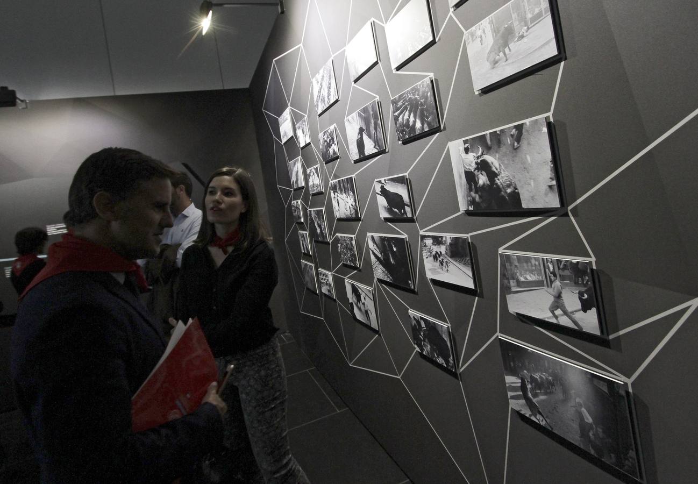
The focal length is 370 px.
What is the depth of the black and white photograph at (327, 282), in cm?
281.1
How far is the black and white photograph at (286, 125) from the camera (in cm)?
317.8
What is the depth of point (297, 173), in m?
3.10
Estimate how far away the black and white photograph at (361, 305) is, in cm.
218.0
